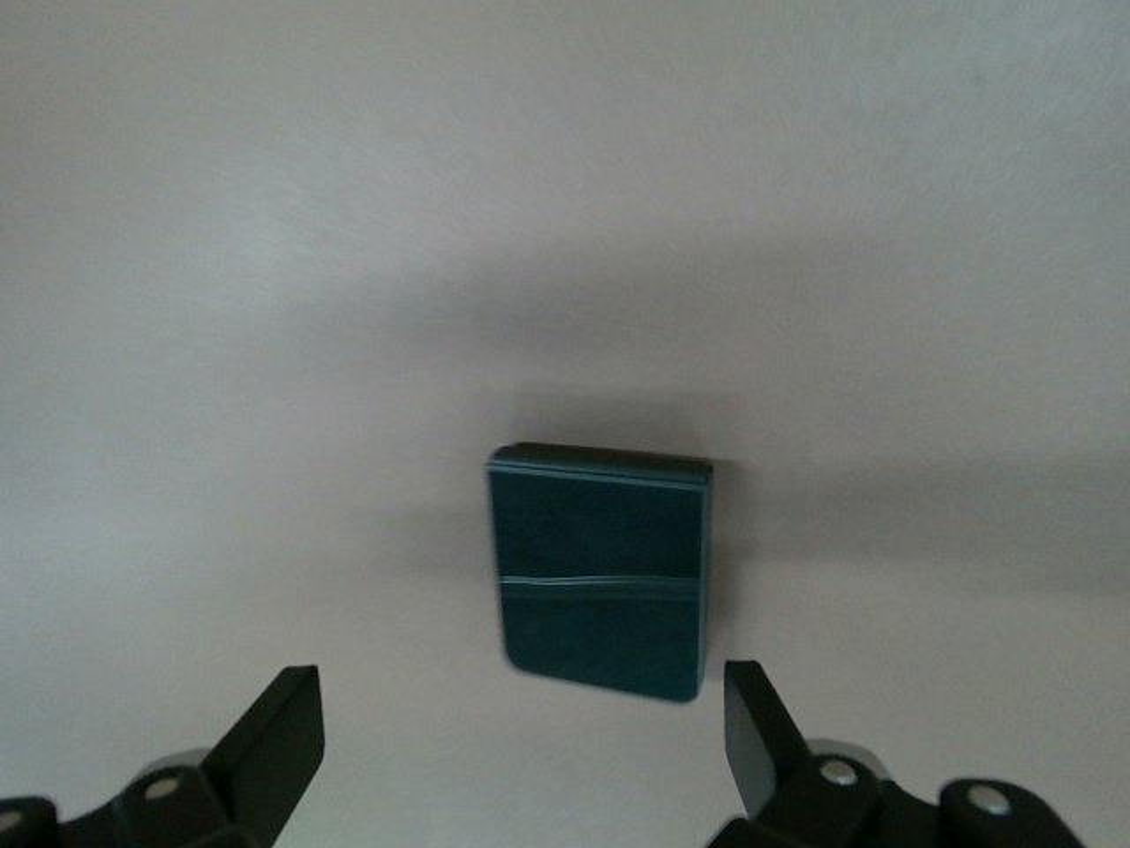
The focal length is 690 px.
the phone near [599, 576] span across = 6.8 centimetres.
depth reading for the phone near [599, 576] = 21.0 centimetres.
